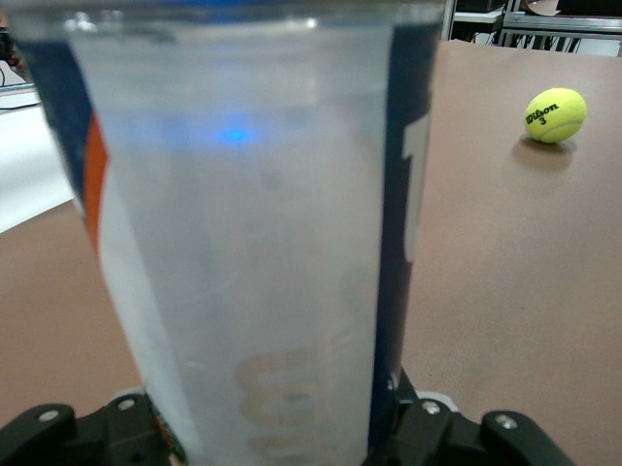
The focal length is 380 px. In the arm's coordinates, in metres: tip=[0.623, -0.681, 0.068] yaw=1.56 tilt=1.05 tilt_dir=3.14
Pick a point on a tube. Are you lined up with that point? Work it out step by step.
Tube: at (253, 244)
Going straight down, the gripper lands at: (299, 453)
Error right in the picture ~ 0.002 m
Error up in the picture ~ -0.040 m (measured in the arm's xy plane; from this camera angle, the point appears above the landing spot)
Picture right, in the arm's axes = (cos(yaw), sin(yaw)) = (cos(1.56), sin(1.56)) = (0.011, 1.000)
Picture up, in the arm's axes = (-sin(yaw), cos(yaw)) = (-1.000, 0.011)
Move = error right * picture right + error up * picture up = 0.002 * (0.011, 1.000) + (-0.040) * (-1.000, 0.011) = (0.040, 0.002) m
Target = tip + move = (0.623, -0.681) + (0.040, 0.002) = (0.663, -0.679) m
Distance to move = sqrt(0.040**2 + 0.002**2) = 0.040 m
Lined up (within 0.02 m)? 0.040 >= 0.02, so no
